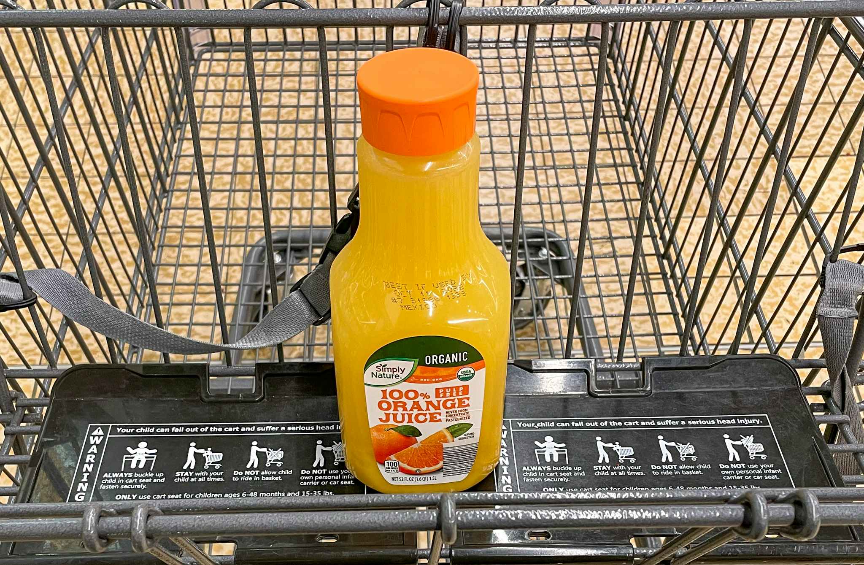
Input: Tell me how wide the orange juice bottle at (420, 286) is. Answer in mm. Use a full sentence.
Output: For the orange juice bottle at (420, 286), the width is 99 mm.
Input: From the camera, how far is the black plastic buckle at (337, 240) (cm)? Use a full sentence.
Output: Relative to the camera, the black plastic buckle at (337, 240) sits at a depth of 75.1 cm.
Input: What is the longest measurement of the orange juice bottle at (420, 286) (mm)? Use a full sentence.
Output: The longest side of the orange juice bottle at (420, 286) is approximately 249 mm.
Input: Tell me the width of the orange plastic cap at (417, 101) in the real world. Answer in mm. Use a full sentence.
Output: From the image, the width of the orange plastic cap at (417, 101) is estimated at 59 mm.
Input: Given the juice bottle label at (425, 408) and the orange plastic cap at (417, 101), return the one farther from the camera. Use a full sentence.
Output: Between the juice bottle label at (425, 408) and the orange plastic cap at (417, 101), the more distant from the lens is the juice bottle label.
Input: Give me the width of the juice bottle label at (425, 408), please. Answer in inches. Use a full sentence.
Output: The span of the juice bottle label at (425, 408) from edge to edge is 2.7 in.
